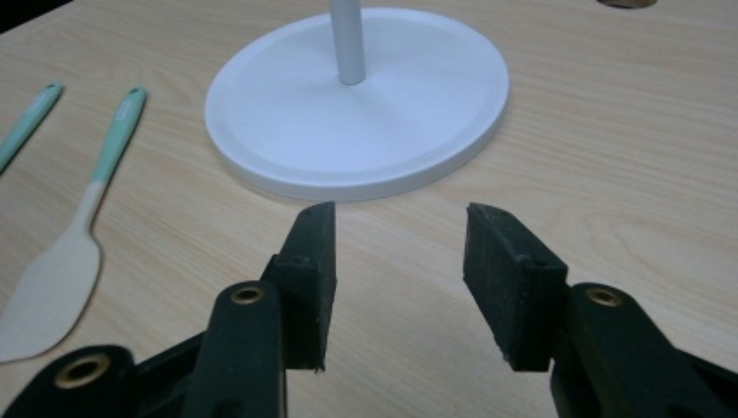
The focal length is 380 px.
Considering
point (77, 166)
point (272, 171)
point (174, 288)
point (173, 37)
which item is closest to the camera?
point (174, 288)

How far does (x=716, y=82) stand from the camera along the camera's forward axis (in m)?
0.244

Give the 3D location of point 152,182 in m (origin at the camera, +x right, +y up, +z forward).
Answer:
(-0.135, 0.017, 0.235)

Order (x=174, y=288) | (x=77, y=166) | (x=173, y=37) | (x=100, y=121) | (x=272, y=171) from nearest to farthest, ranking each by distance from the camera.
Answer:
(x=174, y=288) < (x=272, y=171) < (x=77, y=166) < (x=100, y=121) < (x=173, y=37)

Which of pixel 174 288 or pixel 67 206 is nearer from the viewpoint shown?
pixel 174 288

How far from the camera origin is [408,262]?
0.600ft

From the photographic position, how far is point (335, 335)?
0.538 ft

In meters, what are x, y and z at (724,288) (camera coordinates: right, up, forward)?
(0.153, -0.034, 0.161)

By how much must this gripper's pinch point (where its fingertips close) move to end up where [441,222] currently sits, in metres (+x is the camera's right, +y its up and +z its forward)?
(0.029, 0.000, 0.083)

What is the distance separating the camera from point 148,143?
259 mm

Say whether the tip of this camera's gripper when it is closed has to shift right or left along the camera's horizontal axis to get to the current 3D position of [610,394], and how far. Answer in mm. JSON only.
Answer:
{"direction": "right", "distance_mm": 23}

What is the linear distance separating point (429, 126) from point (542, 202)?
7.7 centimetres

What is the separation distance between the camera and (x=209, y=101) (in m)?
0.262

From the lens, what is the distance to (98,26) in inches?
15.35

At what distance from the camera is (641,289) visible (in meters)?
0.164

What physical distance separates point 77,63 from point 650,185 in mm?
456

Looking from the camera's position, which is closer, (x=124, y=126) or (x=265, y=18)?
(x=124, y=126)

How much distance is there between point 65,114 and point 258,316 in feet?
1.081

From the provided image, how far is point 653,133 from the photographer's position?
0.726 ft

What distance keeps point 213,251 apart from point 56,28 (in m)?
0.381

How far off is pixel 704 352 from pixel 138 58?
433 millimetres

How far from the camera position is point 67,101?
30.4 cm

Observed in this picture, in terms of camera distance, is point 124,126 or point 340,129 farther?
point 124,126

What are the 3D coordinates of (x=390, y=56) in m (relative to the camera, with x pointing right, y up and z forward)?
(0.017, 0.112, 0.278)

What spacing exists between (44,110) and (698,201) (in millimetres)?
436

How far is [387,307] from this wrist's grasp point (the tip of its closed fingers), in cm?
6.9

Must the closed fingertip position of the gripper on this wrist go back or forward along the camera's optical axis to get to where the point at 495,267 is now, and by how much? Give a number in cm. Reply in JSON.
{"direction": "back", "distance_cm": 3.4}
